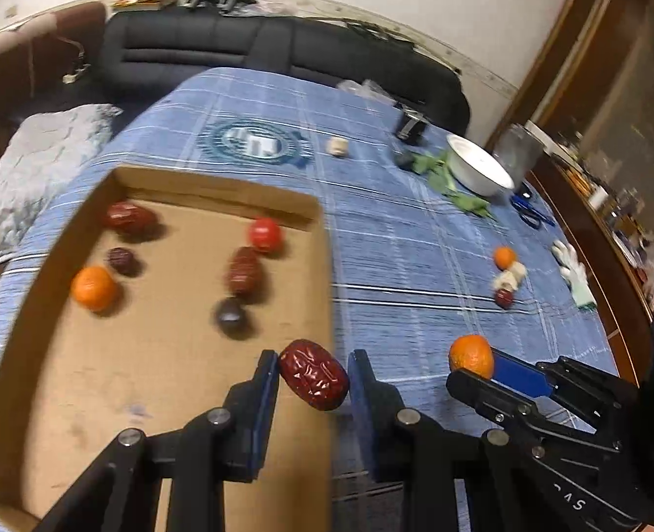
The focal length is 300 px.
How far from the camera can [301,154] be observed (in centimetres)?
37.3

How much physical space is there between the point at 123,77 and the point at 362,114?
1162mm

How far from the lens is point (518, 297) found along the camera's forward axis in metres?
0.339

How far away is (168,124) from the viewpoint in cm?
32.9

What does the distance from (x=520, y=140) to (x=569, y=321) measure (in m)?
0.373

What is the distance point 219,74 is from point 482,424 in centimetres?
66.5

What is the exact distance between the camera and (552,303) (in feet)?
1.198

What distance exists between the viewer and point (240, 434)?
0.069 m

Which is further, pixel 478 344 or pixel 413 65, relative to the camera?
pixel 413 65

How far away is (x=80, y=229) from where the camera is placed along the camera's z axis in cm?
17.8

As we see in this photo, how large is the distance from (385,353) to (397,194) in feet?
0.741

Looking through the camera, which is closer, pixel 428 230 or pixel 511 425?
pixel 511 425

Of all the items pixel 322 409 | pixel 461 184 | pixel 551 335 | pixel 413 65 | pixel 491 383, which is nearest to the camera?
pixel 322 409

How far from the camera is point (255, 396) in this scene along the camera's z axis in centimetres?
8.3

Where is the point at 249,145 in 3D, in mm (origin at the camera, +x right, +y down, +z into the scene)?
(-96, -153, 351)

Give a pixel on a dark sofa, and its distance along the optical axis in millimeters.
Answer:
(268, 56), 1004 millimeters

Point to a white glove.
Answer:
(574,266)

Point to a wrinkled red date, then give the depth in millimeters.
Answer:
[313, 380], 104 millimeters

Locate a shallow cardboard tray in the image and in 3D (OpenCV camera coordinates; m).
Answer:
(121, 384), at (-0.127, 0.072, 0.144)

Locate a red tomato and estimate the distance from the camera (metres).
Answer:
(265, 235), 0.232 metres

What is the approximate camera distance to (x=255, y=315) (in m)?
0.210

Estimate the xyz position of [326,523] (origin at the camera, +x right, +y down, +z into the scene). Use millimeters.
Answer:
(2, 128, 110)
